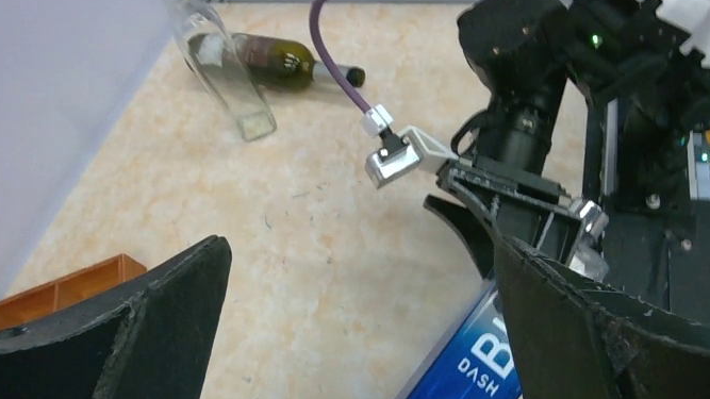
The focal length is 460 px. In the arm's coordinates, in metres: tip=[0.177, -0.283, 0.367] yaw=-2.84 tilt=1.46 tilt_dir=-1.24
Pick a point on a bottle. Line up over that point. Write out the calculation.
Bottle: at (465, 380)
Where the gripper would land: (438, 386)
Error right in the image ~ 0.020 m
Error up in the image ~ 0.004 m
Image right, in the arm's axes = (cos(yaw), sin(yaw)) = (cos(-2.84), sin(-2.84)) = (-0.955, -0.297)
Image up, in the arm's axes = (-sin(yaw), cos(yaw)) = (0.297, -0.955)
Move = error right * image right + error up * image up = 0.020 * (-0.955, -0.297) + 0.004 * (0.297, -0.955) = (-0.018, -0.010) m
Goal = tip + move = (0.177, -0.283) + (-0.018, -0.010) = (0.159, -0.293) m
Distance to move = sqrt((-0.018)**2 + (-0.010)**2) = 0.021 m
Lined up before moving (within 0.02 m)? 0.021 >= 0.02, so no
